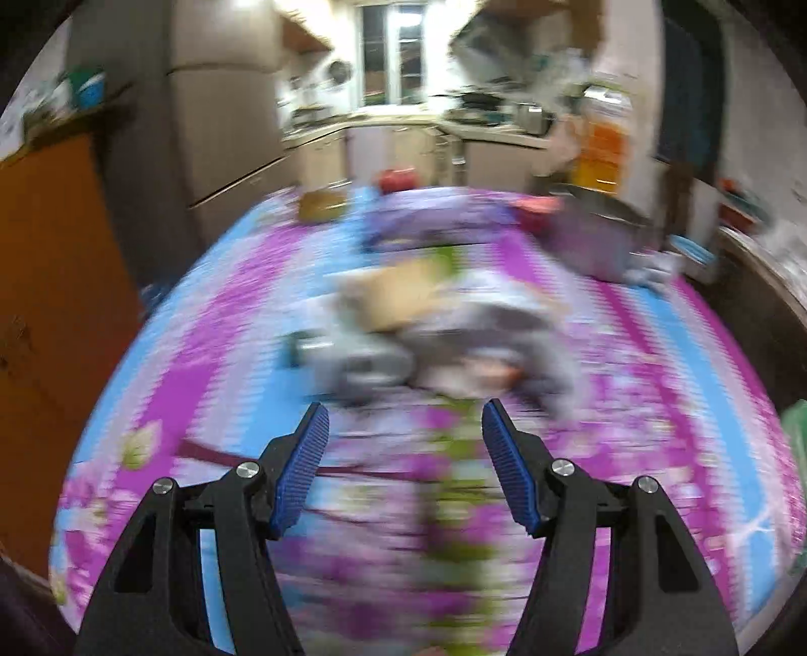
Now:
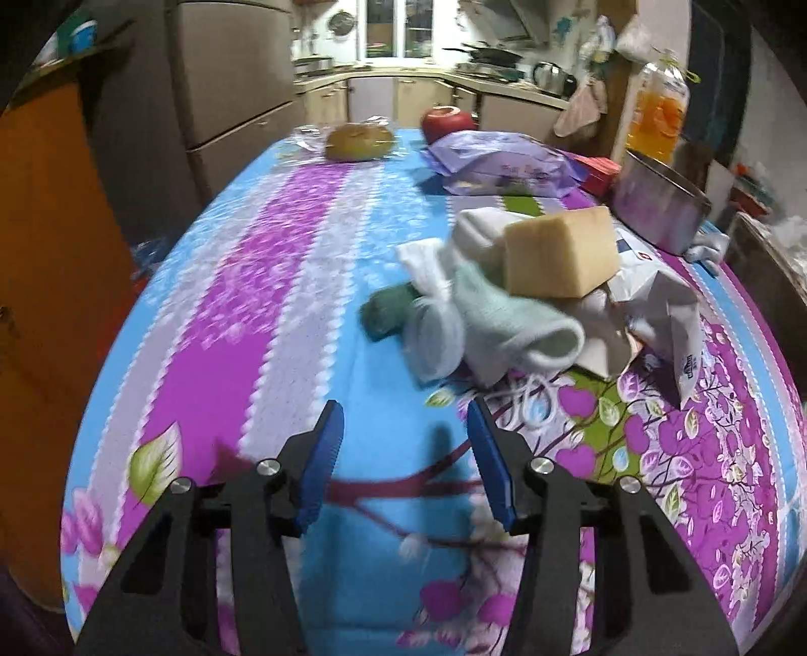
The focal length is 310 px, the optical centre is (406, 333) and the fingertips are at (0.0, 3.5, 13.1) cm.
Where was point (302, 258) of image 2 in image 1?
[258, 308]
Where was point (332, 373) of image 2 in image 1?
[262, 389]
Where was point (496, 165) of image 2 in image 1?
[420, 221]
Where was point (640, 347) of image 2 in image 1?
[515, 370]
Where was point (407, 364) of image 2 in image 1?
[313, 384]
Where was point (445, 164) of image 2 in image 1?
[374, 226]
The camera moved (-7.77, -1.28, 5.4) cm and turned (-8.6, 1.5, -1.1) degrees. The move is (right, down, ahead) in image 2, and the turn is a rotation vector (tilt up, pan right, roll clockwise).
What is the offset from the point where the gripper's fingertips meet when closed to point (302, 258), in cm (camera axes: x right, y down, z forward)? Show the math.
In image 1: (258, 308)
Lens distortion: too large to triangulate
Depth by eye ≈ 22.2 cm
Right of the camera ≈ -8.0 cm
Down from the camera ≈ -5.7 cm
From the fingertips = (right, down, depth) − fingertips = (-8.0, -5.7, 22.2) − (0.0, 3.5, 13.1) = (-8.0, -9.2, 9.1) cm
Between the fingers? no
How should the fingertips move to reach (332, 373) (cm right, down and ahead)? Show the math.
In image 1: (262, 389)
Lens distortion: too large to triangulate
Depth by eye ≈ 16.0 cm
Right of the camera ≈ -4.0 cm
Down from the camera ≈ 2.1 cm
From the fingertips = (right, down, depth) − fingertips = (-4.0, 2.1, 16.0) − (0.0, 3.5, 13.1) = (-4.0, -1.4, 2.9) cm
Between the fingers? no
